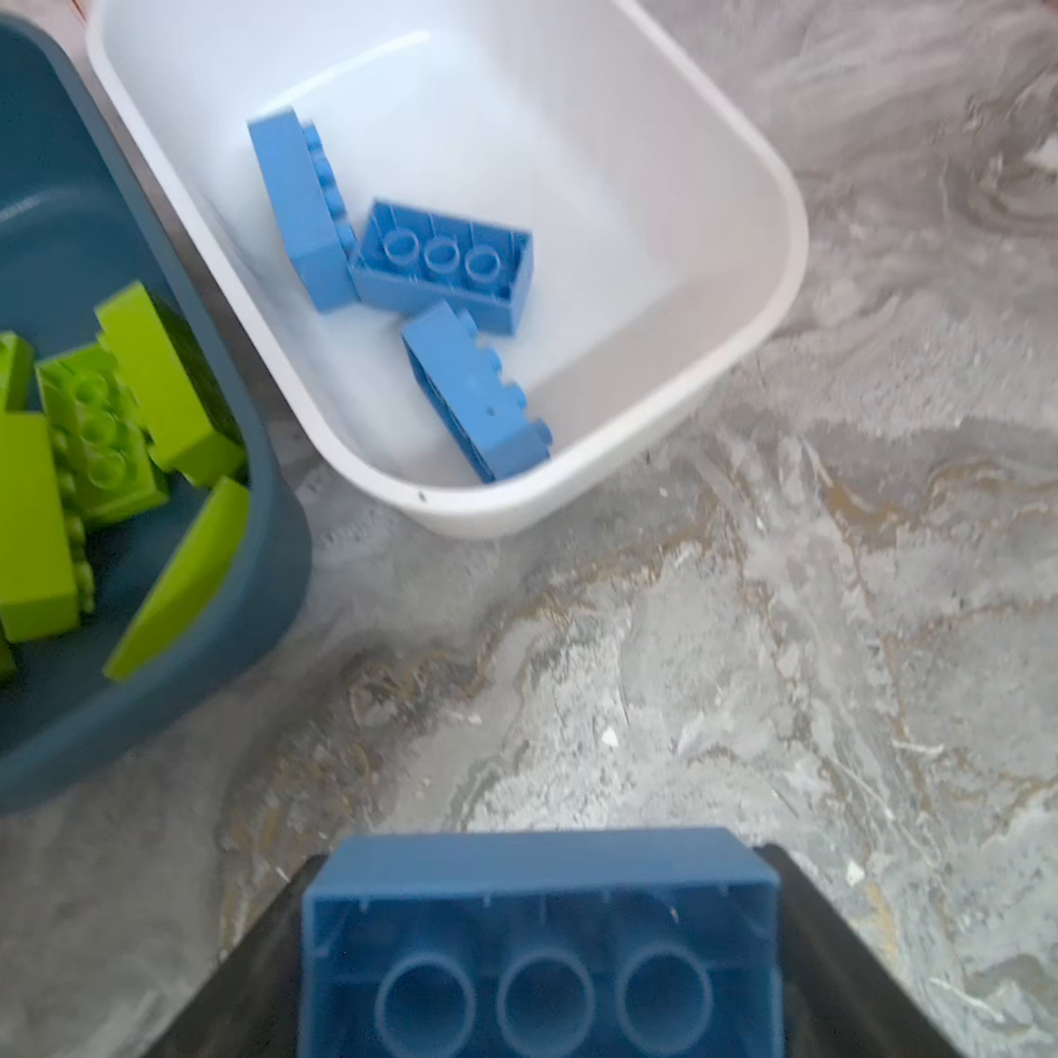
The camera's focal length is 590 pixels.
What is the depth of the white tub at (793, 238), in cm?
17.8
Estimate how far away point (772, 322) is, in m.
0.168
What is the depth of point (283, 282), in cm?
23.9
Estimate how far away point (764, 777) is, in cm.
19.7
